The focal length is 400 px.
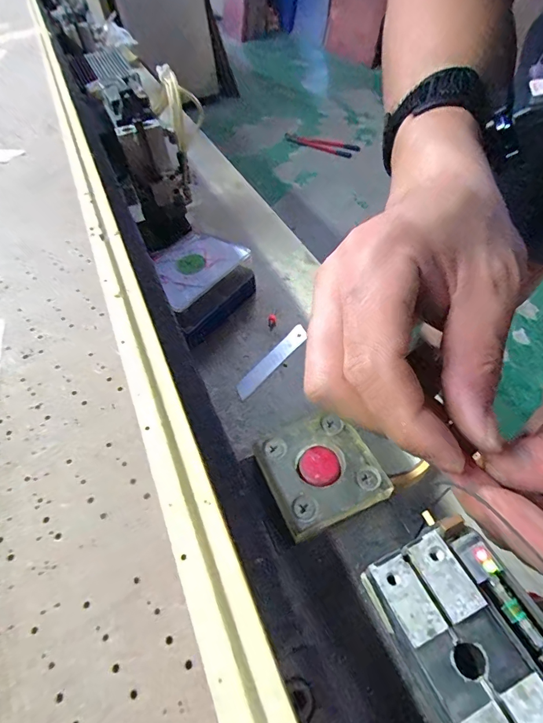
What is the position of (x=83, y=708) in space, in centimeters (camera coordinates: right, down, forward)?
(-4.2, 7.7, 8.9)

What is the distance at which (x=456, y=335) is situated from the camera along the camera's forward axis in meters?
0.152

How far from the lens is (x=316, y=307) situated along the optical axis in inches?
6.64

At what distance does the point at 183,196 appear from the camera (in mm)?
441

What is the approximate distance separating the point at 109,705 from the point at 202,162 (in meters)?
0.660

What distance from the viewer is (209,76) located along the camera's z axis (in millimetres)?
2315

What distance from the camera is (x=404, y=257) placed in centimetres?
14.3

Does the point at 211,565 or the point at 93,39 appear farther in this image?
the point at 93,39

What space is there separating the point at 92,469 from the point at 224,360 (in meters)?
0.256

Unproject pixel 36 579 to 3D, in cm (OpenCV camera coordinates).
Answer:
(-6.2, 5.8, 10.6)

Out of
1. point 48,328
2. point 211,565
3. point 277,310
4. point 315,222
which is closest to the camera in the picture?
point 211,565

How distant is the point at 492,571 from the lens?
11.6cm

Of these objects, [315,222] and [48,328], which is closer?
[48,328]

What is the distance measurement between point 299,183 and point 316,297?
1.863 m

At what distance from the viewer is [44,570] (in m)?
0.108

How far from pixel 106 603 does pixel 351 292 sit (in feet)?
0.398

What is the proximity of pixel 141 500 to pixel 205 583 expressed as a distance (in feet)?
0.100

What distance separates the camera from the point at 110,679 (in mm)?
92

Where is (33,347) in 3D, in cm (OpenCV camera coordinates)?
(-9.7, -0.6, 16.2)

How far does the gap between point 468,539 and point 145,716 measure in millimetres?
97

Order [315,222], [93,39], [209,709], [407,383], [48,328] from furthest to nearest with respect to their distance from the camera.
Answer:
[315,222], [93,39], [48,328], [407,383], [209,709]

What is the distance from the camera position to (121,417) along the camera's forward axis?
136 millimetres

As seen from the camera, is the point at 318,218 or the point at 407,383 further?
the point at 318,218
